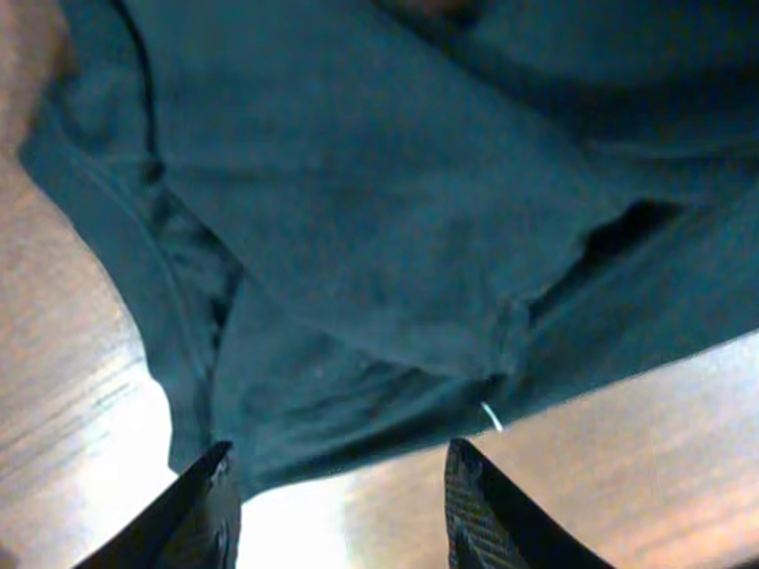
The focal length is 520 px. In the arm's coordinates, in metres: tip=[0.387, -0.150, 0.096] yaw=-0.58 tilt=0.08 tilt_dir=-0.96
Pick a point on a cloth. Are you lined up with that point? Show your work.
Cloth: at (342, 173)
Where the gripper would land: (324, 244)
Gap right in the image ~ 0.006 m
Gap up in the image ~ 0.025 m
Image right, in the arm's axes = (cos(yaw), sin(yaw)) = (cos(-0.58), sin(-0.58)) = (0.836, -0.548)
Image up, in the arm's axes = (-sin(yaw), cos(yaw)) = (0.548, 0.836)
Move = gap right * image right + gap up * image up = 0.006 * (0.836, -0.548) + 0.025 * (0.548, 0.836) = (0.019, 0.018) m
New position = tip + move = (0.387, -0.150) + (0.019, 0.018) = (0.406, -0.132) m
Distance to move = sqrt(0.019**2 + 0.018**2) = 0.026 m
Lined up (within 0.02 m)? 0.026 >= 0.02, so no
